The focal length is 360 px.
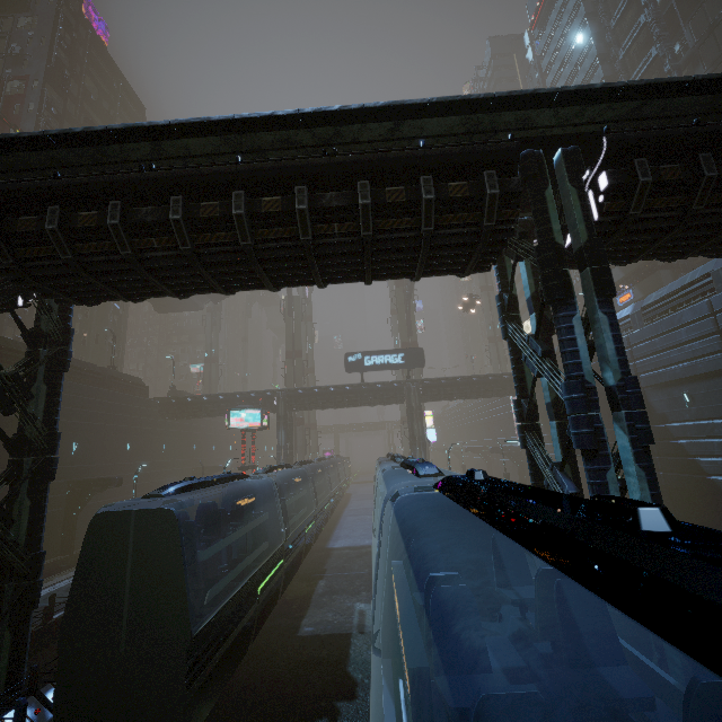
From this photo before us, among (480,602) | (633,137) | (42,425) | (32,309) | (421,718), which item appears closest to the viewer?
(421,718)

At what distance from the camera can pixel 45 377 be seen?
10.1 m

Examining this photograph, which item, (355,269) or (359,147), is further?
(355,269)

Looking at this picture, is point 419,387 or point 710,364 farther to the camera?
point 419,387

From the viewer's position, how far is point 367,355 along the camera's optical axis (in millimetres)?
35250

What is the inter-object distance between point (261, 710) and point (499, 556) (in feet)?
31.1

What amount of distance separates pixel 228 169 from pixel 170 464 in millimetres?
38776

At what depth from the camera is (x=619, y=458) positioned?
287 inches

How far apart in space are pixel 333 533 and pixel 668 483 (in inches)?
941

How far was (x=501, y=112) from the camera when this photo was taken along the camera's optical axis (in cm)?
728

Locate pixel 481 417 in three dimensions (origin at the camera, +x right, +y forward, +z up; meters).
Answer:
(19.10, 57.38, -9.05)

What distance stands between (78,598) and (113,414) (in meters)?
27.4

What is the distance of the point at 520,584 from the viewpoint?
5.12m

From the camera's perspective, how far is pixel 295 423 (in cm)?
4625

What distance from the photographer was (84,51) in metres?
46.1

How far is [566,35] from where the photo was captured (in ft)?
146

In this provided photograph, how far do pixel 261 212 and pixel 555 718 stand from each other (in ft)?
28.7

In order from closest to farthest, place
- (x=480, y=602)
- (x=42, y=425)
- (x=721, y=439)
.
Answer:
1. (x=480, y=602)
2. (x=42, y=425)
3. (x=721, y=439)

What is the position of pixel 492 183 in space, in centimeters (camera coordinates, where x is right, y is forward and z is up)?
(274, 754, 371)

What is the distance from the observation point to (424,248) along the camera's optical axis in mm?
8305

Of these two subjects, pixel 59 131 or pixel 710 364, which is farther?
pixel 710 364

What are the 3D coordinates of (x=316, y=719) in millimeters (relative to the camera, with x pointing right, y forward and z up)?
(-1168, 9461, -9387)

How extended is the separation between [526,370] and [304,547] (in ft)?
52.8
